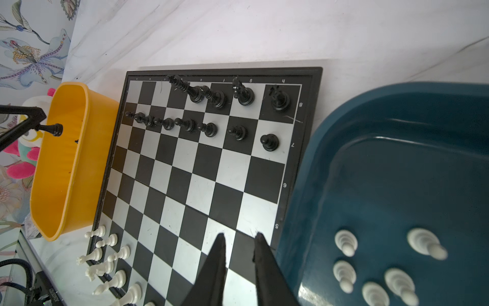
Which side should I shove the blue tray @ (394, 170) from, right or left, so it slides out of the frame across the closer side edge?
a. right b. left
b. left
If a curtain were drawn across the photo starting from the left edge, would the white pawn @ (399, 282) be hidden before the centre is?
a. no b. yes
a. no
If a curtain were drawn across the photo starting from the right edge, would the white pawn be hidden before the centre is?
a. yes b. no
a. yes
Suppose two grippers wait at opposite side edges of the image. Which one, right or left, has the longer reach to the blue tray @ (394, 170)?
a. left b. right
a. left
